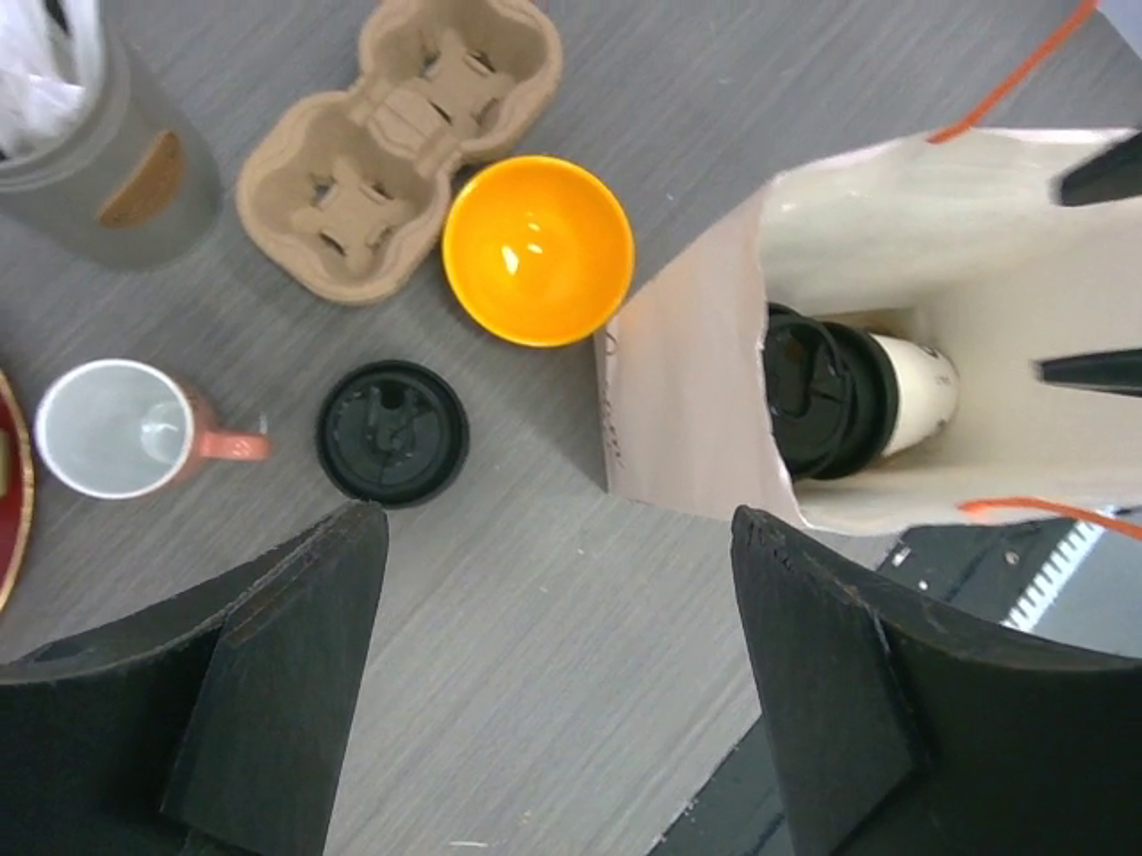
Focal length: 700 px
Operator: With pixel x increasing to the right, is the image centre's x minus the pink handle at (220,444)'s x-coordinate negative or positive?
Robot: positive
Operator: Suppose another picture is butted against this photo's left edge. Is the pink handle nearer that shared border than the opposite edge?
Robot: yes
